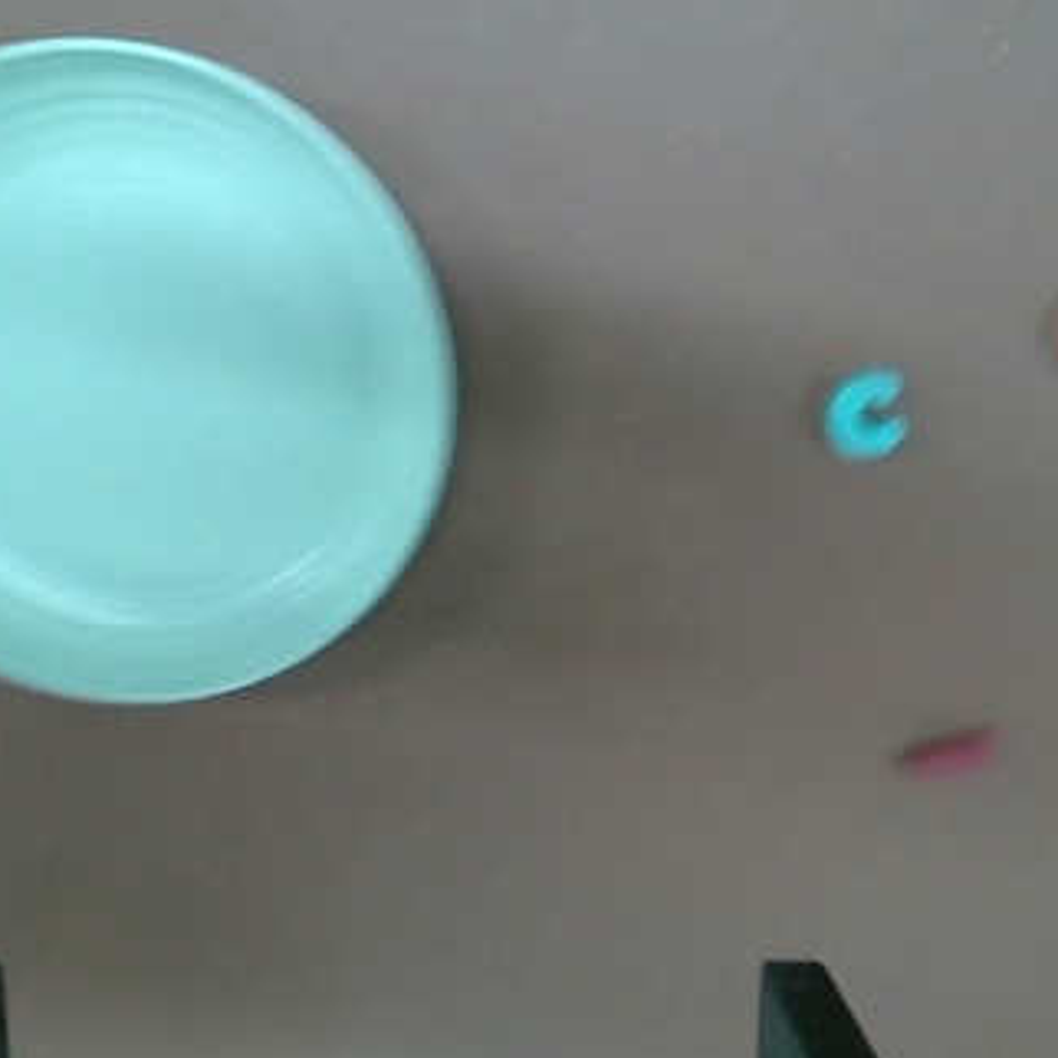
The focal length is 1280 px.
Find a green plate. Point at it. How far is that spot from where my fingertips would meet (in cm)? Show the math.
Where the fingertips would meet: at (387, 988), depth: about 16.4 cm
Green plate: at (113, 372), depth: about 38.8 cm
Ahead = object depth - fingertip depth = 38.8 - 16.4 = 22.4 cm
Right of the fingertips: about -9.8 cm
Down from the fingertips: about -10.3 cm
Distance = sqrt(ahead^2 + right^2 + down^2) = sqrt(22.4^2 + (-9.8)^2 + (-10.3)^2) = 26.5 cm
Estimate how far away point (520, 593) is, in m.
0.416
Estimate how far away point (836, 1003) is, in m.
0.137
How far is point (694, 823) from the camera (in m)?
0.441
